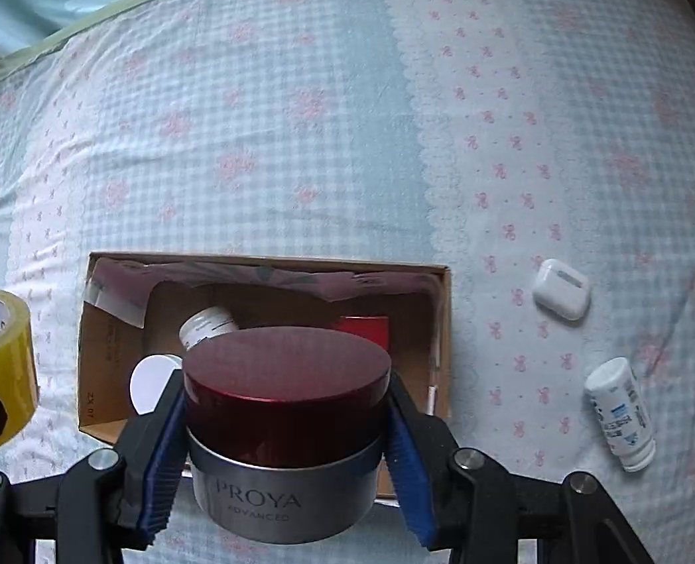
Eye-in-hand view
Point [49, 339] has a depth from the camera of 43.3 centimeters.
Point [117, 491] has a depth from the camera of 6.1 centimeters.
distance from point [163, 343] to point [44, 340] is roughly 21.4 centimeters
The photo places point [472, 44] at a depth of 40.2 centimeters.
